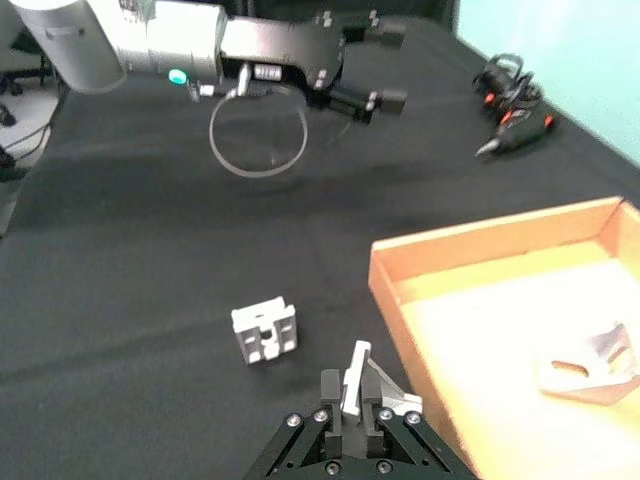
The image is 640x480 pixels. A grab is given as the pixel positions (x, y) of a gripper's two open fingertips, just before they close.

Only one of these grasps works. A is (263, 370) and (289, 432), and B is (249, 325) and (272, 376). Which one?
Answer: B

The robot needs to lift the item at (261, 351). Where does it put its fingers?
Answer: [[228, 358], [308, 335]]

